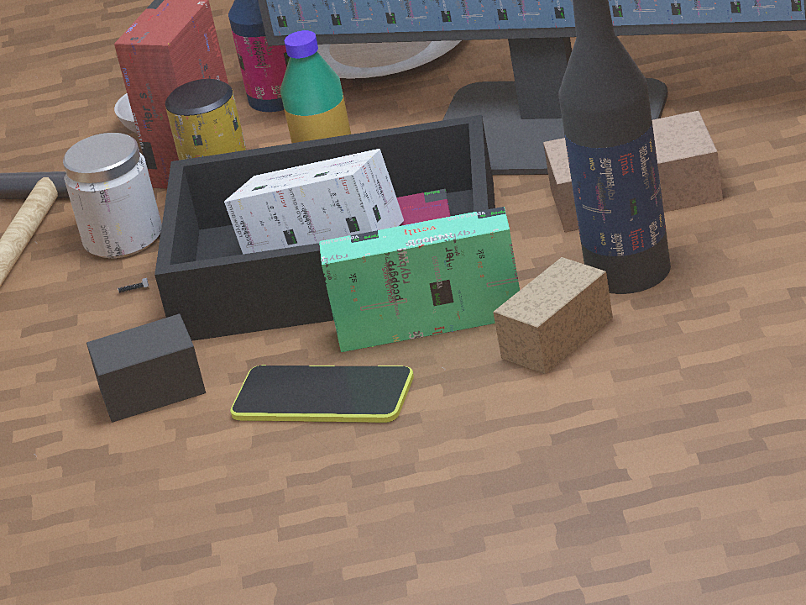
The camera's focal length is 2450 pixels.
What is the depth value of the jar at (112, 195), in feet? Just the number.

7.6

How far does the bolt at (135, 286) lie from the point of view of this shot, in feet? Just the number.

7.5

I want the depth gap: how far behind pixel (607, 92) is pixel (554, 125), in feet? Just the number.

1.2

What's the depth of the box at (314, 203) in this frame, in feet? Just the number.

7.2

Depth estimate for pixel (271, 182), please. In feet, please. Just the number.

7.4

